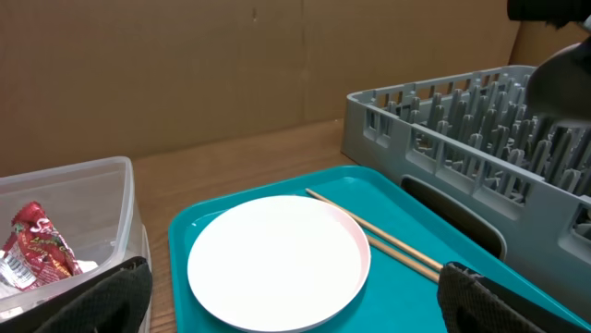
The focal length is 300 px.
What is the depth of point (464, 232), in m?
0.354
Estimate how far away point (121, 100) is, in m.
0.516
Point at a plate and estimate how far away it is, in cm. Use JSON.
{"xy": [278, 266], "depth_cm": 31.3}
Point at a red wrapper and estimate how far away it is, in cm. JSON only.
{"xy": [35, 249], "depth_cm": 24.3}
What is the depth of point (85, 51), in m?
0.467
